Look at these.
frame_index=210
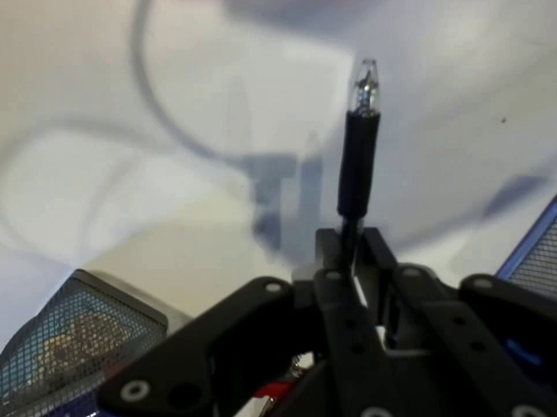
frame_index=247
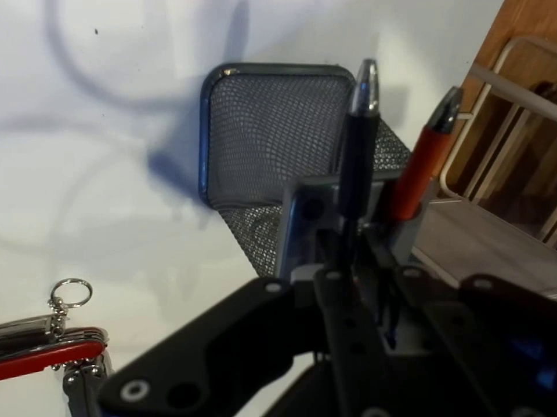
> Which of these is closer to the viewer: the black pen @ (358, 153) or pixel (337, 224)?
the black pen @ (358, 153)
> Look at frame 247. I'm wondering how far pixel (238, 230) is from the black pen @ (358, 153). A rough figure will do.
~12cm
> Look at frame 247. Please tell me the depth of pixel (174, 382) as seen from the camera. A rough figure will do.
~9cm
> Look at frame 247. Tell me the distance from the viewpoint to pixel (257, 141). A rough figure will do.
~25cm
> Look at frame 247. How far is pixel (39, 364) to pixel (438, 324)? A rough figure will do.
~30cm
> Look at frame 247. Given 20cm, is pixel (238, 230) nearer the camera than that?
nope
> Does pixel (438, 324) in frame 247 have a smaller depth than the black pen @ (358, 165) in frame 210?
yep
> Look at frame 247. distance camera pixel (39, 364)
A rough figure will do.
~30cm
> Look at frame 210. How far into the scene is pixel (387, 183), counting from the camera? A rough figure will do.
~23cm
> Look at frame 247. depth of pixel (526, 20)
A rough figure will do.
~125cm
